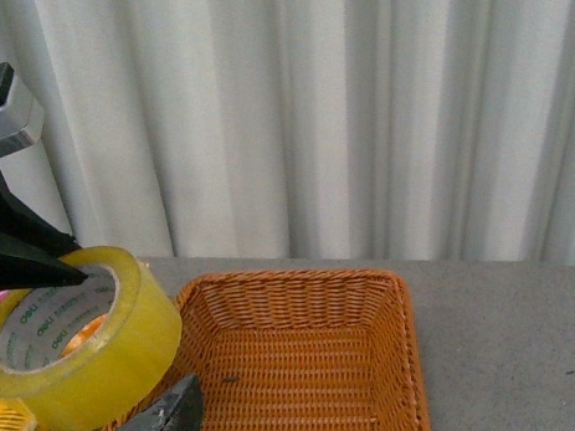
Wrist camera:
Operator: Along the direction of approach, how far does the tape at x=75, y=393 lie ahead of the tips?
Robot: approximately 12.2cm
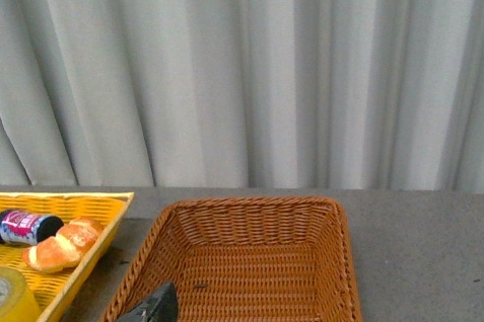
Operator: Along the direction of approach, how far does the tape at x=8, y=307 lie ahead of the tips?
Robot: approximately 20.5cm
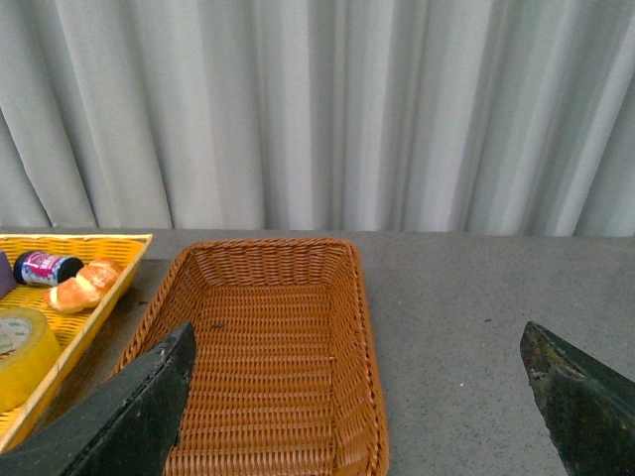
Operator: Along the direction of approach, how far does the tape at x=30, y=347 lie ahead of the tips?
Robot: approximately 20.4cm
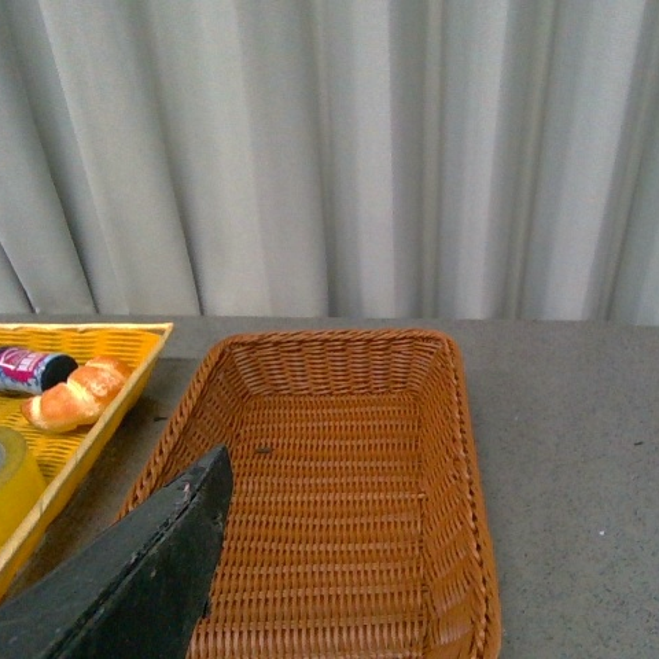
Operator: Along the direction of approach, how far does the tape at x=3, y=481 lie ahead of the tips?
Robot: approximately 20.4cm
